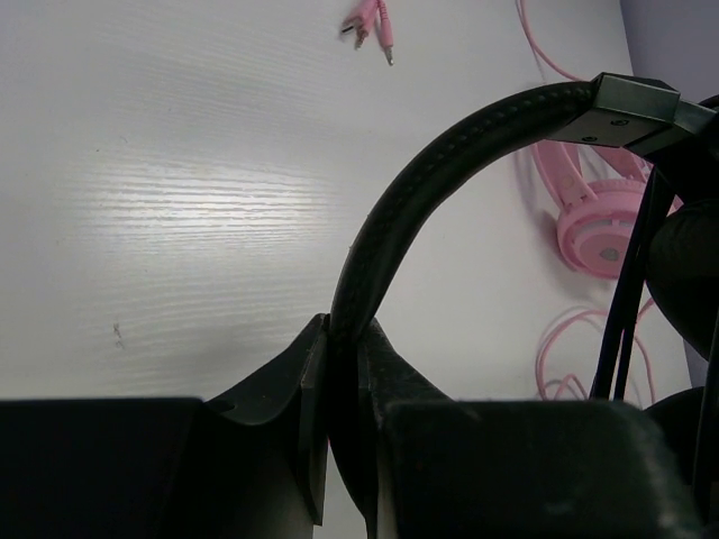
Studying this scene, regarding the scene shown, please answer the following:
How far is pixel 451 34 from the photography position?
413mm

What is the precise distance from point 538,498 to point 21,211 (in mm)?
258

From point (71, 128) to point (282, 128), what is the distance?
0.123m

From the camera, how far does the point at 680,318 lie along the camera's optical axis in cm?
15.1

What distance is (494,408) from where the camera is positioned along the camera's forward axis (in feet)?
0.112

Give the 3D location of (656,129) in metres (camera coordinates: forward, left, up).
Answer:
(0.124, -0.084, 0.042)

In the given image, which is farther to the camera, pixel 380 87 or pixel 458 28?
pixel 458 28

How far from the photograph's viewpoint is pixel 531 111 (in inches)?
4.64

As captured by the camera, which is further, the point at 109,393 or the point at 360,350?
the point at 109,393

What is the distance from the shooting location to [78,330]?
0.216 meters

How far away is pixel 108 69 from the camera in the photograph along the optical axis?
0.242 m

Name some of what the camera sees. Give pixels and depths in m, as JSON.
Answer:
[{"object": "pink plug", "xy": [371, 23], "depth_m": 0.351}, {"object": "black headphones", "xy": [384, 219], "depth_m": 0.117}]

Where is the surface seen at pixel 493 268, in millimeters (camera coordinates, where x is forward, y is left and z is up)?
(396, -118, 6)

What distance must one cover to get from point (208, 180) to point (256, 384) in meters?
0.207

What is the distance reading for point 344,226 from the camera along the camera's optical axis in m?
0.313

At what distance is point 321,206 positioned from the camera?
0.305 meters

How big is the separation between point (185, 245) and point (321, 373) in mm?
183

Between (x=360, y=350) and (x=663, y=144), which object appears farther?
(x=663, y=144)
